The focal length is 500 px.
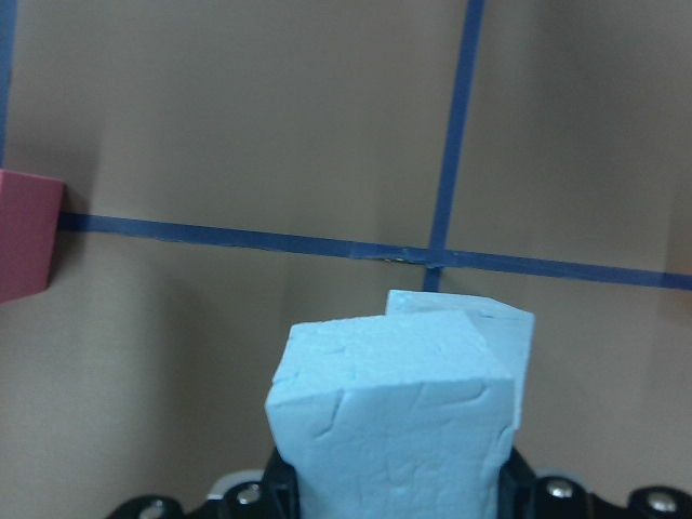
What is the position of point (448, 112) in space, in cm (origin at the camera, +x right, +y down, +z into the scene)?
(5.8, -8.6, 29.1)

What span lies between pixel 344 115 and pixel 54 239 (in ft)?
0.558

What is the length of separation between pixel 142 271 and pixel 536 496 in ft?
0.767

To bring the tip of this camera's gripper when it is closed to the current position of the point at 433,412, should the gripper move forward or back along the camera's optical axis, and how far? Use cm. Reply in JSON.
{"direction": "back", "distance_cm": 4.1}

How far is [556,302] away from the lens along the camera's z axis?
12.17 inches

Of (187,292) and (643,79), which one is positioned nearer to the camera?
(187,292)

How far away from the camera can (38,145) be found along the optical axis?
10.35 inches

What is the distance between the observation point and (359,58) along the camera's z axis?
0.926 feet

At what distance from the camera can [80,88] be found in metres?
0.264

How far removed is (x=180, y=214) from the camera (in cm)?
27.6

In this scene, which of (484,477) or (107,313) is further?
(107,313)

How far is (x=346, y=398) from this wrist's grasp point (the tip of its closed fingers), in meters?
0.050

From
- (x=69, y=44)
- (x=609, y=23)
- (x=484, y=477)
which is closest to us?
(x=484, y=477)

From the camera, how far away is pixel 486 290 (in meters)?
0.303

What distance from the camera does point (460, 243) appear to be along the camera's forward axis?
0.978ft

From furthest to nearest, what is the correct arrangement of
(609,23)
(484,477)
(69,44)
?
1. (609,23)
2. (69,44)
3. (484,477)

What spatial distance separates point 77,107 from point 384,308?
200 mm

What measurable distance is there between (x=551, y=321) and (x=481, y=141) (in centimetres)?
11.9

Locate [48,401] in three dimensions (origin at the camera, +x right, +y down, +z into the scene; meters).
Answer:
(-0.165, 0.077, 0.274)

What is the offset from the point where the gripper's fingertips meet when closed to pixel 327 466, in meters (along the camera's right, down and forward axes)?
(-0.018, -0.008, -0.039)

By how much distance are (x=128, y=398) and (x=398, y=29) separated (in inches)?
10.11

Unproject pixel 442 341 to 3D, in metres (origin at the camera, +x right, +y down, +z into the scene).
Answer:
(0.026, 0.022, 0.139)

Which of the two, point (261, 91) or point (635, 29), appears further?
point (635, 29)

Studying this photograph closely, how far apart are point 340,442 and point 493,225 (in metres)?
0.211

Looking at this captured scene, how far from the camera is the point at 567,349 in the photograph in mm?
312

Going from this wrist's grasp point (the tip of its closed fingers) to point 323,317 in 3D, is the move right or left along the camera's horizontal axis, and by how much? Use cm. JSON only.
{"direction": "left", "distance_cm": 2.7}

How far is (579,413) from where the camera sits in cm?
31.7
